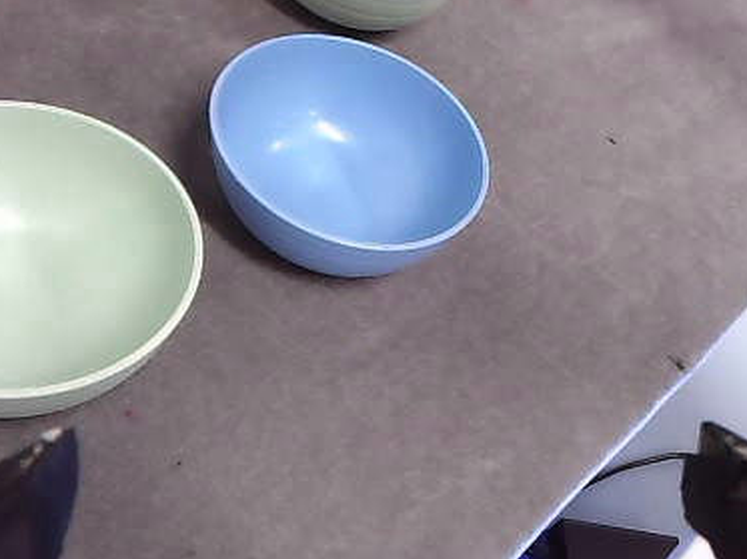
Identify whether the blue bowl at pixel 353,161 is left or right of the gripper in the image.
left
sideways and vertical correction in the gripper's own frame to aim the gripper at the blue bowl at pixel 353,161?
left: 18 mm, down: 41 mm
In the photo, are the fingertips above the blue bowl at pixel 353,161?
no
